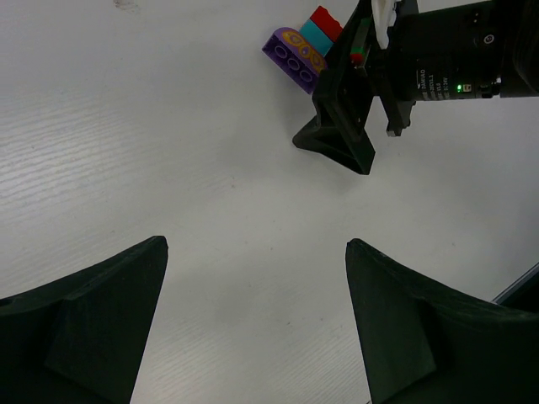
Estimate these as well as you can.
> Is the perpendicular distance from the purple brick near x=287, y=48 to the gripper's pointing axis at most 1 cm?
No
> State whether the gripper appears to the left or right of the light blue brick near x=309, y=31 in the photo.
Left
